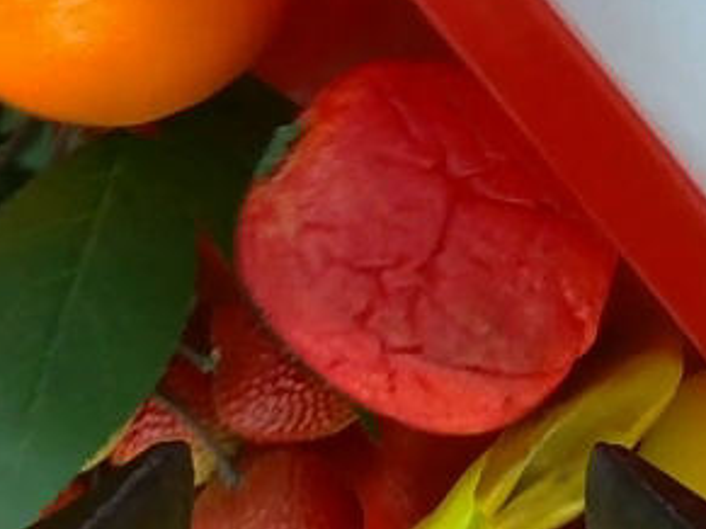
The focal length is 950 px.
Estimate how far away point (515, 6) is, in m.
0.122
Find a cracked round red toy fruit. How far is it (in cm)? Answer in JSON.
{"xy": [413, 251], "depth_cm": 15.0}
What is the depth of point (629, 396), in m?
0.169
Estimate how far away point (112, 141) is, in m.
0.190
